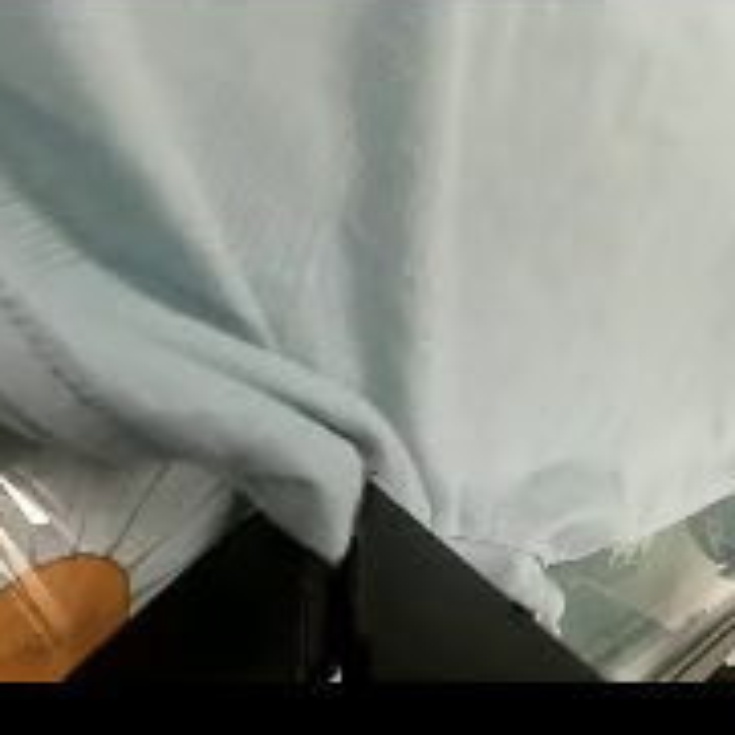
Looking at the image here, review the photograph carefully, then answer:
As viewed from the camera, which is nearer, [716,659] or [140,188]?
[140,188]

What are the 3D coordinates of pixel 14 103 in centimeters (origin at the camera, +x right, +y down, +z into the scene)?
(-4.5, -3.3, 12.2)

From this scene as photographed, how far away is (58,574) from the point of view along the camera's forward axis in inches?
6.43

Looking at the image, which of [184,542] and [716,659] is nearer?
[184,542]

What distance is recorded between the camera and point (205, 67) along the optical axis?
14.4 cm

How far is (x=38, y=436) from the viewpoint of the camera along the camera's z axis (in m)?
0.144

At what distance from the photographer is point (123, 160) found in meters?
0.135

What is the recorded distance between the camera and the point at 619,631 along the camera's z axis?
1.530 ft

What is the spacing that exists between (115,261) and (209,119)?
0.026 metres

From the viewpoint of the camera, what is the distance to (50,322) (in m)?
0.134

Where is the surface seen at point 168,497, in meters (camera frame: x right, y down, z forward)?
(-0.036, 0.024, 0.176)

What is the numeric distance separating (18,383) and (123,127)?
0.038 metres

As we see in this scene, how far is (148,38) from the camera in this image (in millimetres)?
134

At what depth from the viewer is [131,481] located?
16.7cm

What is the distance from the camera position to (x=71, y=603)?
168 mm

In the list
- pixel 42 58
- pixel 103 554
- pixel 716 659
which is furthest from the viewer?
pixel 716 659

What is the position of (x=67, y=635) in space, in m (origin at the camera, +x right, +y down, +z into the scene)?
(-0.053, 0.047, 0.170)

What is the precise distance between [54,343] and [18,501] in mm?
31

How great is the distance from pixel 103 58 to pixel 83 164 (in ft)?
0.048

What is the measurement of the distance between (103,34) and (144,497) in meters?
0.081

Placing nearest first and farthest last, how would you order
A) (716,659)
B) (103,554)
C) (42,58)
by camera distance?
(42,58)
(103,554)
(716,659)

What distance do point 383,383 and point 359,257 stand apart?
0.104 feet

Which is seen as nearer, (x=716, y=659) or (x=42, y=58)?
(x=42, y=58)
